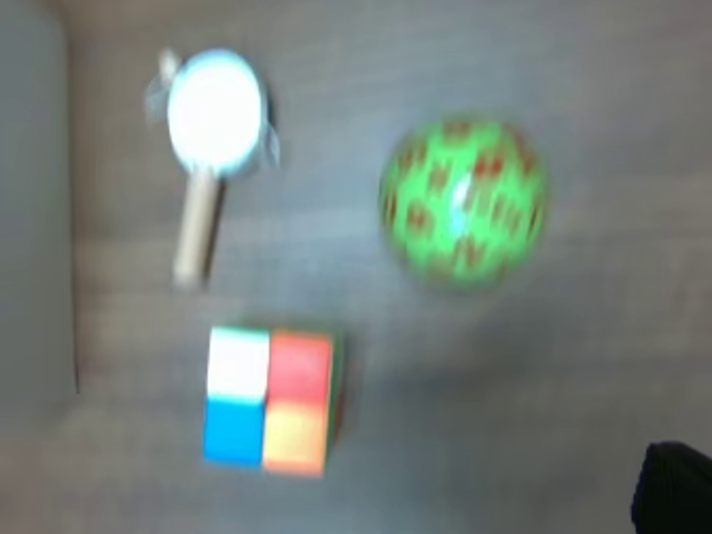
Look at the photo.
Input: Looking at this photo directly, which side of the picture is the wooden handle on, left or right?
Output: Left
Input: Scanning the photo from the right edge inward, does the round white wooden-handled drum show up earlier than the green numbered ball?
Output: No
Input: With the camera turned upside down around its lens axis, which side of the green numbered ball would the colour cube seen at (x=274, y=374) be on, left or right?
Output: Right
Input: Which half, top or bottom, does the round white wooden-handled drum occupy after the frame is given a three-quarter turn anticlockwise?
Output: Top
